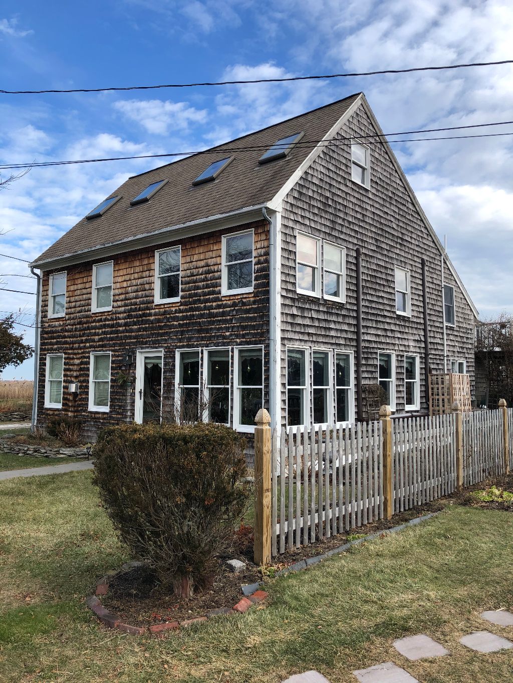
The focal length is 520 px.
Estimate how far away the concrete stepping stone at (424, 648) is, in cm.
351.2
